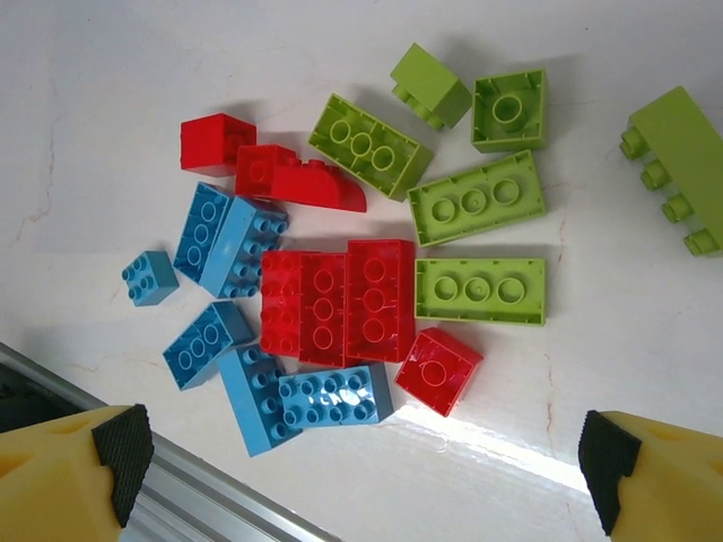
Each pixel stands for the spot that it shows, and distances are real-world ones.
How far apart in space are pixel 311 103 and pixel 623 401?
23.7cm

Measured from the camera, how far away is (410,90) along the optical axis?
21.5 cm

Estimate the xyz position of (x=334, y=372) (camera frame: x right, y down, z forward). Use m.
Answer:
(-0.014, 0.057, 0.250)

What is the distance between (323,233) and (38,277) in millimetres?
342

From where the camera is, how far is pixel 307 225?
28.2 cm

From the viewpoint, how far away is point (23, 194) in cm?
45.3

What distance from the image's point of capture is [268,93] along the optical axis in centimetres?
29.7

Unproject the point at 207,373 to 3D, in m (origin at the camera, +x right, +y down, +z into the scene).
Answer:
(-0.105, 0.071, 0.306)

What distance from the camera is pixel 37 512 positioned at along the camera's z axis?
64 mm

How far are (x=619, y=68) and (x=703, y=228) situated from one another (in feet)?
0.268

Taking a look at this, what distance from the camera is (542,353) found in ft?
0.706

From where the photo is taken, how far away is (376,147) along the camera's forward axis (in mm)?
239

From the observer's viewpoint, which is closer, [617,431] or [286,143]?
[617,431]

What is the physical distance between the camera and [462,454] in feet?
0.769

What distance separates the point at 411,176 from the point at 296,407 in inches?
5.85

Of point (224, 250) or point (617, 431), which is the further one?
point (224, 250)

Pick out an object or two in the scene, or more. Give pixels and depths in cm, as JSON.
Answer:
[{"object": "blue bricks", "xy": [255, 404], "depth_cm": 26.2}]

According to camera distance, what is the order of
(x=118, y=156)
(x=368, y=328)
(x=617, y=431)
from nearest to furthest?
1. (x=617, y=431)
2. (x=368, y=328)
3. (x=118, y=156)
